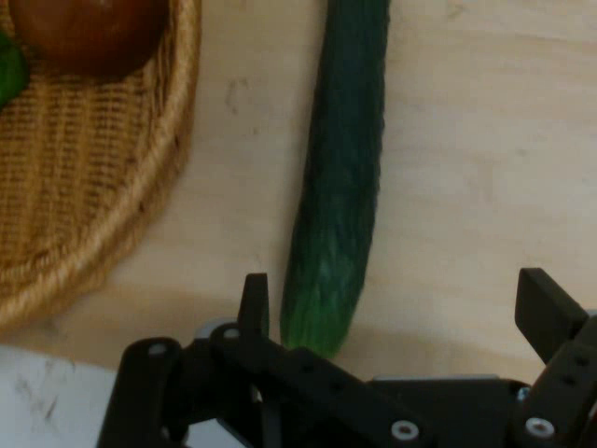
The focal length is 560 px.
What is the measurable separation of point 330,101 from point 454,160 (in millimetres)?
75

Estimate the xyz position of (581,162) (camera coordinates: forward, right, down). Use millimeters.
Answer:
(294, 146, -31)

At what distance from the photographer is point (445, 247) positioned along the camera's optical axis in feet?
0.955

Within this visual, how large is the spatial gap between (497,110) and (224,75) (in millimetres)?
156

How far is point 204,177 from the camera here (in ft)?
1.045

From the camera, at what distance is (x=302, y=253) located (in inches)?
10.54

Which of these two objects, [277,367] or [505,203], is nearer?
[277,367]

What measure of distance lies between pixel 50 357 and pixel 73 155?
0.370ft

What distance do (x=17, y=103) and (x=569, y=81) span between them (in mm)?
313

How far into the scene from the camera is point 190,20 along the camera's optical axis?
0.837ft

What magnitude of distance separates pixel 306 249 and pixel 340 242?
0.017 metres

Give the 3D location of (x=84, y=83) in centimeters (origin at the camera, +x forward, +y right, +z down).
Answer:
(33.5, -12.6, -8.2)

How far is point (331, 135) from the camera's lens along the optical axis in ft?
0.912

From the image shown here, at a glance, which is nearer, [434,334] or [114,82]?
[434,334]

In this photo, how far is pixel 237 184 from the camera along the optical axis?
315 millimetres

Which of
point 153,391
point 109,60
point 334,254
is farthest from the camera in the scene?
point 109,60

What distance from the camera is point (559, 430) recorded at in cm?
9.2

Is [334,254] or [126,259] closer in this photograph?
[334,254]

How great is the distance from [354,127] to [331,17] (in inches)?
2.70

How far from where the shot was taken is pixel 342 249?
26.3 cm

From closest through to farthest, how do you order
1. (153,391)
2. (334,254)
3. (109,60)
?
(153,391)
(334,254)
(109,60)

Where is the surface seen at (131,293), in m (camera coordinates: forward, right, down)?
(0.305, -0.090, 0.038)

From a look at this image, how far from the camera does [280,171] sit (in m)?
0.314
